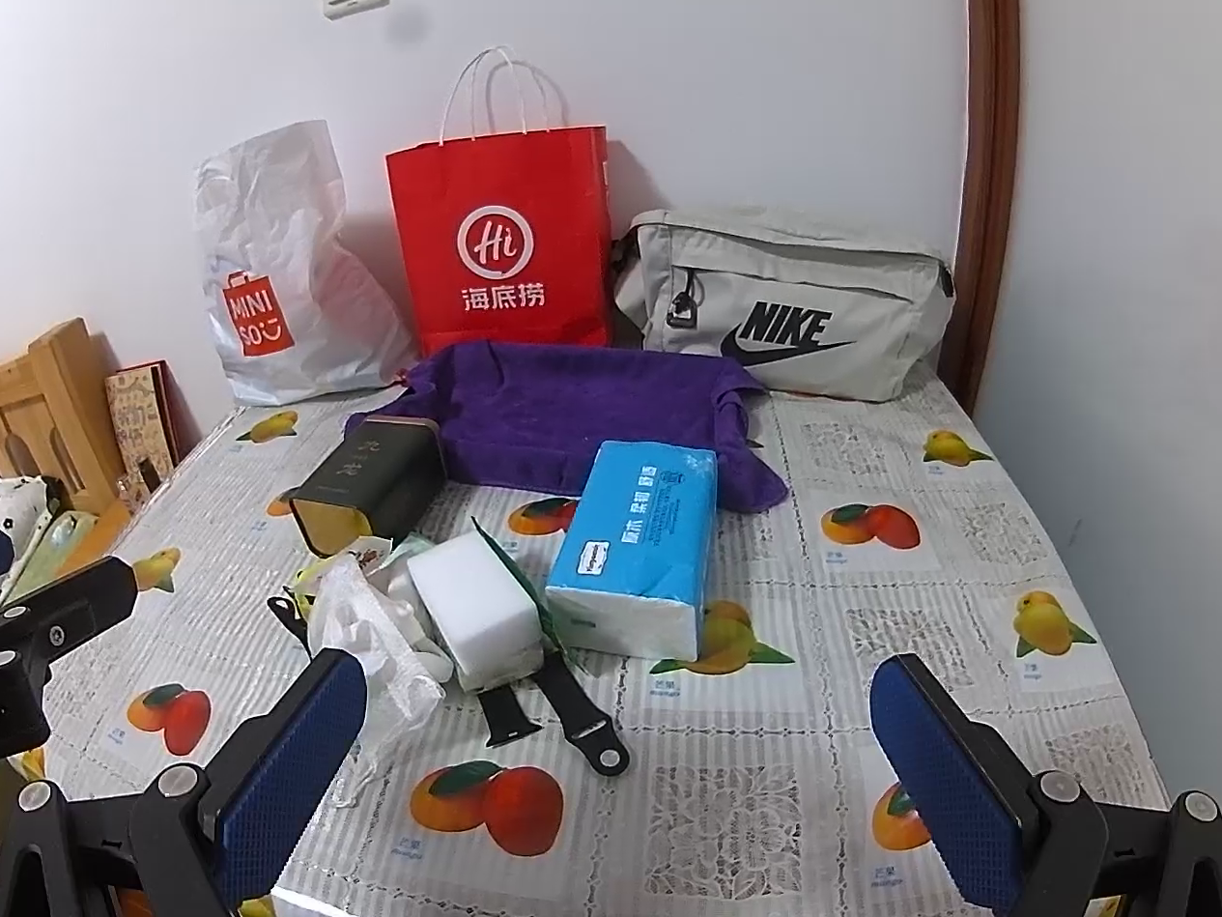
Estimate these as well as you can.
Which is closer: the blue tissue box, the white plastic bag @ column 303, row 322?

the blue tissue box

Quick check: the blue tissue box wider than 20 cm?

no

Please report the distance between the lens and the purple towel.

58.9 cm

Measure how far the blue tissue box @ column 625, row 584 and the red paper bag @ column 501, row 216 are from each other.

44.5 cm

